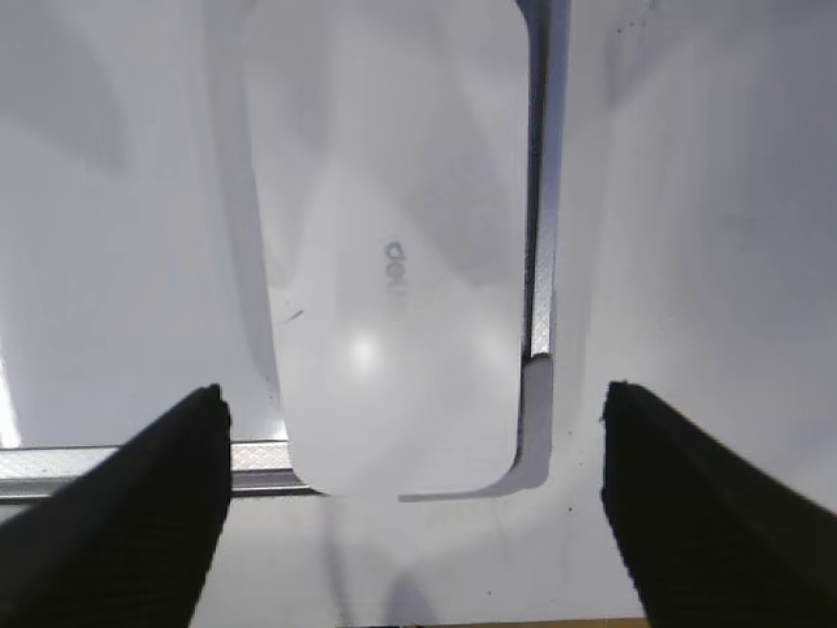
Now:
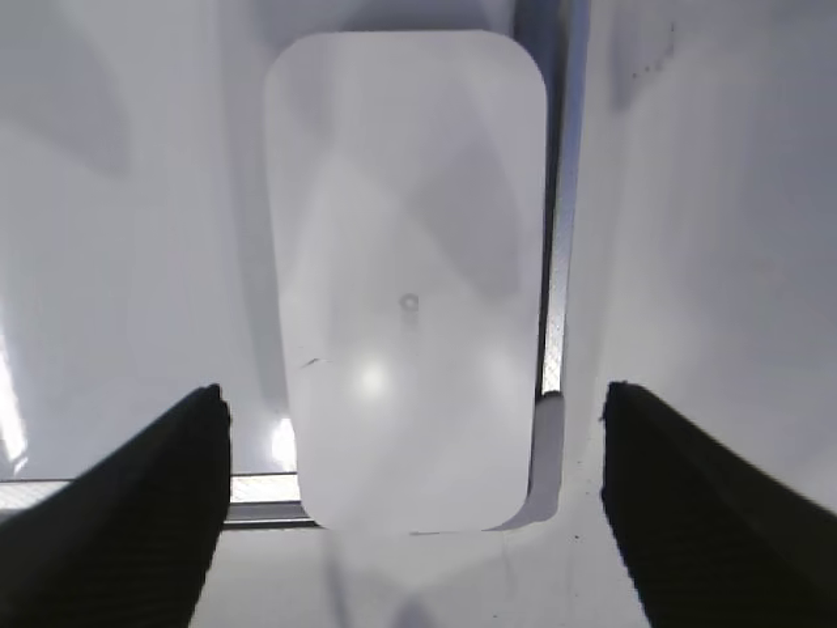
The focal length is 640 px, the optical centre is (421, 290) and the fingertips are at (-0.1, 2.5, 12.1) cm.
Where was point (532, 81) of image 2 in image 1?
[515, 30]
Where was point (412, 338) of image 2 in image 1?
[398, 312]
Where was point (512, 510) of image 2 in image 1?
[499, 472]
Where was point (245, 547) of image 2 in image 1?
[241, 517]
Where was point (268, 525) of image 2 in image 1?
[261, 493]
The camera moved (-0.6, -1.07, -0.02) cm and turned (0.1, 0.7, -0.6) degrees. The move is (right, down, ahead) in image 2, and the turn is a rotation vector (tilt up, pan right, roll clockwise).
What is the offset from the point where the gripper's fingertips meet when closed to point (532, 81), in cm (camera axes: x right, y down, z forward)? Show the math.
In image 1: (515, 30)
Lens distortion: small
Corrected for the turn = (515, 30) rotated by (-0.1, -0.7, 0.6) degrees = (510, 33)
Shift in y = 33 − 81 = -48 px
Pixels from centre = 33 − 290 = -257 px
Depth = (focal length × move down − pixels from centre × move ahead) ÷ shift = (640 × (-1.07) − (-257) × (-0.02)) ÷ (-48) = (-684.8 − 5.14) ÷ (-48) = -689.94 ÷ (-48) = 14.4 cm
Right of the camera = (x − centre x) × depth ÷ focal length = (532 − 421) × 14.4 ÷ 640 = 2.5 cm
Down from the camera = (y − centre y) × depth ÷ focal length = (81 − 290) × 14.4 ÷ 640 = -4.7 cm
From the fingertips = (right, down, depth) − fingertips = (2.5, -4.7, 14.4) − (-0.1, 2.5, 12.1) = (2.6, -7.2, 2.3) cm
Between the fingers? no
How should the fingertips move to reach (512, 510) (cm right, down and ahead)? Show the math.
In image 1: (499, 472)
Lens distortion: small
Corrected for the turn = (499, 472) rotated by (-0.1, -0.7, 0.6) degrees = (489, 474)
Shift in y = 474 − 510 = -36 px
Pixels from centre = 474 − 290 = 184 px
Depth = (focal length × move down − pixels from centre × move ahead) ÷ shift = (640 × (-1.07) − 184 × (-0.02)) ÷ (-36) = (-684.8 − (-3.68)) ÷ (-36) = -681.12 ÷ (-36) = 18.9 cm
Right of the camera = (x − centre x) × depth ÷ focal length = (512 − 421) × 18.9 ÷ 640 = 2.7 cm
Down from the camera = (y − centre y) × depth ÷ focal length = (510 − 290) × 18.9 ÷ 640 = 6.5 cm
From the fingertips = (right, down, depth) − fingertips = (2.7, 6.5, 18.9) − (-0.1, 2.5, 12.1) = (2.8, 4.0, 6.8) cm
Between the fingers? no
